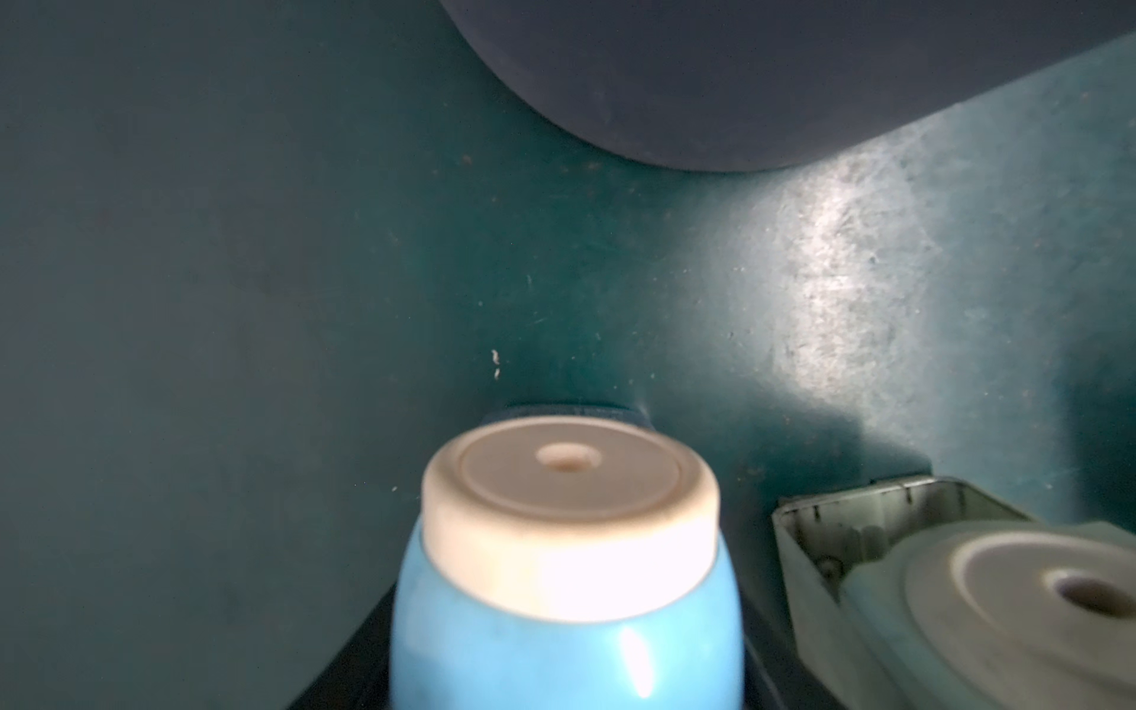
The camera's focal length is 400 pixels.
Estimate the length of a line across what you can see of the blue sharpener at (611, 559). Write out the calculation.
Physical span ≈ 5.5 cm
Edge pixels: (404, 559), (728, 559)
Span in pixels = 728 − 404 = 324 px
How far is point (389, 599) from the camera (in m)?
0.07
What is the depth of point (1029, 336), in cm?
11.7
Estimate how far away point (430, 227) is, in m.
0.12
